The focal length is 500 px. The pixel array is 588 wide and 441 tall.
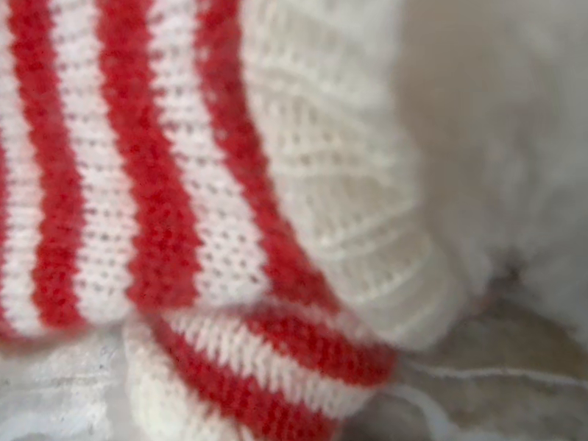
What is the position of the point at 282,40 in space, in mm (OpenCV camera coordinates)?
(-2, -19, 56)

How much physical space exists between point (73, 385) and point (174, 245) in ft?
0.249

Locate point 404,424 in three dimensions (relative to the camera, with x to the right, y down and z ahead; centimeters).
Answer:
(2.1, 3.9, 11.3)

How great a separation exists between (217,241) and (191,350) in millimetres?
16

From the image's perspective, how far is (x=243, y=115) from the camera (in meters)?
0.062

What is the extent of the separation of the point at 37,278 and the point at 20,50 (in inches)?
1.38

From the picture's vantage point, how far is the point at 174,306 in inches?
2.87

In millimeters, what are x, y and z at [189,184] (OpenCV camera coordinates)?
(-15, -5, 68)

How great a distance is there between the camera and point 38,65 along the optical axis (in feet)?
0.227

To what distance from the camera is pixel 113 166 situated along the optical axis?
7.2 cm

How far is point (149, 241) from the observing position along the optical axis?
0.239 feet

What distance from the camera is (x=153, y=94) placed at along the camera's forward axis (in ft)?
0.213

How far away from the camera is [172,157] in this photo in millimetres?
68

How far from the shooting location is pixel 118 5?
6.2cm

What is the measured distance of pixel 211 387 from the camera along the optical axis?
70 mm

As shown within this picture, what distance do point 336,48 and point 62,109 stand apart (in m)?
0.043

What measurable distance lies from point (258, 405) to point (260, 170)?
0.099 feet

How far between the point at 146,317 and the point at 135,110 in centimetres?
3.1
